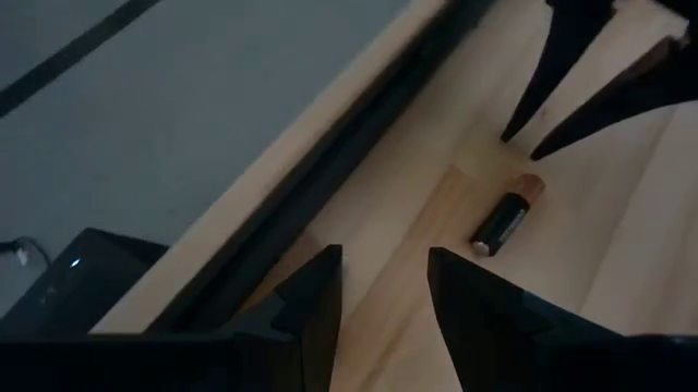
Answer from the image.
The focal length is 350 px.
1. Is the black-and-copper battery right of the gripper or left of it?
Right
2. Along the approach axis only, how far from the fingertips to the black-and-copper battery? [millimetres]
~55mm
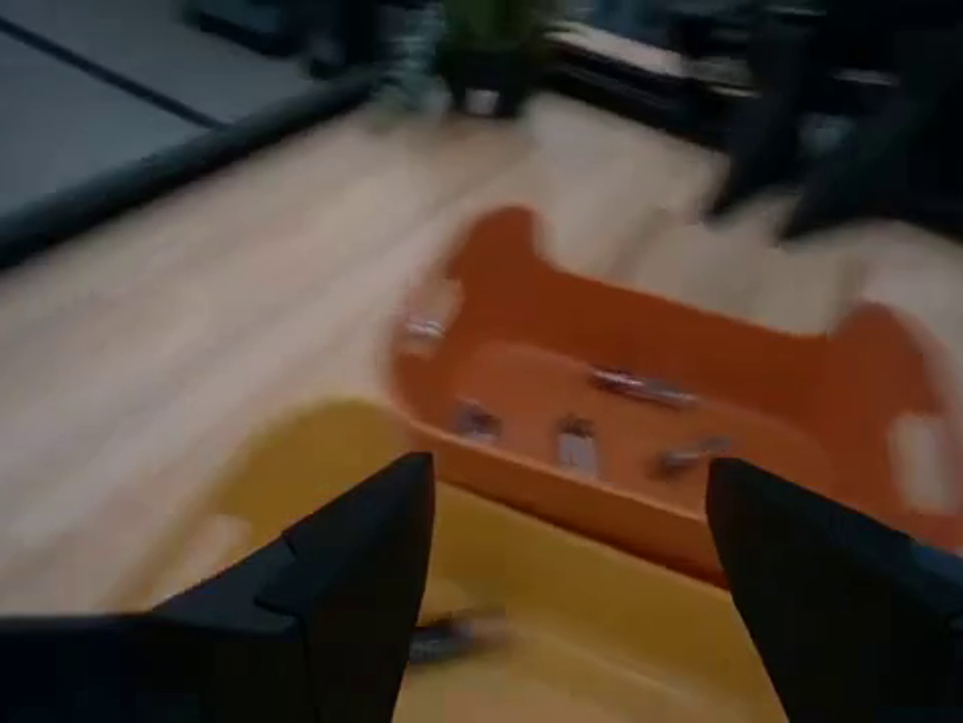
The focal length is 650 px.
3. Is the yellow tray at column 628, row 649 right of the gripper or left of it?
Right
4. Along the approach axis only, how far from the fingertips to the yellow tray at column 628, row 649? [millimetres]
~88mm
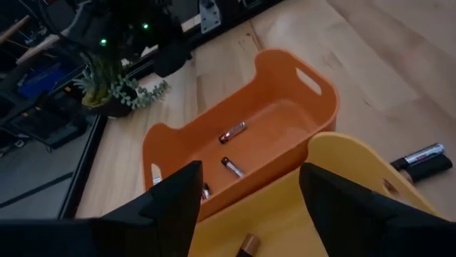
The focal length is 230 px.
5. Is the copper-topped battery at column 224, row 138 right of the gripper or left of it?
Left
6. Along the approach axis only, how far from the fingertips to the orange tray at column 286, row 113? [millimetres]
~200mm
